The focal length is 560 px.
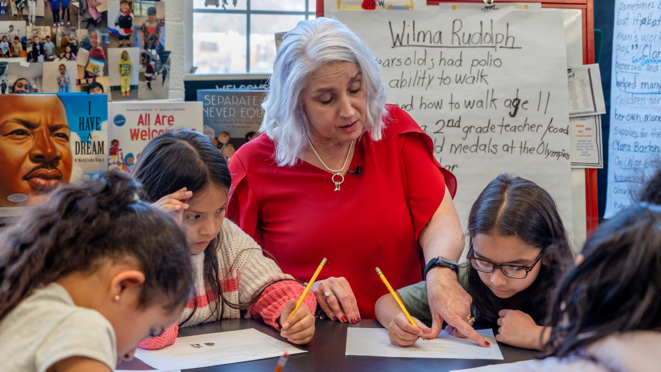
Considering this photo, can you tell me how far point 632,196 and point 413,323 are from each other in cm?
58

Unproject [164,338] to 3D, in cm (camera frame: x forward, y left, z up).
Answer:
(120, 36, -33)

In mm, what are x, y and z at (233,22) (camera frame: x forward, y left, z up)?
(3064, 531, 894)

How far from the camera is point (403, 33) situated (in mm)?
2342

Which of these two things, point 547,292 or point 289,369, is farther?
point 547,292

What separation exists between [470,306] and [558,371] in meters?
0.58

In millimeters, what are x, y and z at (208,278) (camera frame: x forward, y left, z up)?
(1475, 321, -245)

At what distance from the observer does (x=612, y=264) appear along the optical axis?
754 millimetres

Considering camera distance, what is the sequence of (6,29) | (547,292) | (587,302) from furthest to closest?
(6,29) → (547,292) → (587,302)

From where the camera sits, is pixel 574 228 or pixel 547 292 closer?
pixel 547 292

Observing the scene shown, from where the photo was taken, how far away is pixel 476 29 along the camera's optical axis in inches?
92.4

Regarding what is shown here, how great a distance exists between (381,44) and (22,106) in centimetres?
137

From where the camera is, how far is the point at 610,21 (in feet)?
9.50

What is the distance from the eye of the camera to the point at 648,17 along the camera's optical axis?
2.69 metres

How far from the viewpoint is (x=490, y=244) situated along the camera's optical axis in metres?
1.36

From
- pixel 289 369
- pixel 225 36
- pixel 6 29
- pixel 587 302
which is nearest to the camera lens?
pixel 587 302

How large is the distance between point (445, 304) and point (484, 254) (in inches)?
6.2

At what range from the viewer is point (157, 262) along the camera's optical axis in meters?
0.81

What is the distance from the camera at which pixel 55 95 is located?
6.30ft

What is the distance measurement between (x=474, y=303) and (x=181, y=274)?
84cm

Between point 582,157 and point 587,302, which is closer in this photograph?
point 587,302

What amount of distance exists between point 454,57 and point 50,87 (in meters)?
1.70

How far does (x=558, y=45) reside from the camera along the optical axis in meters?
2.33
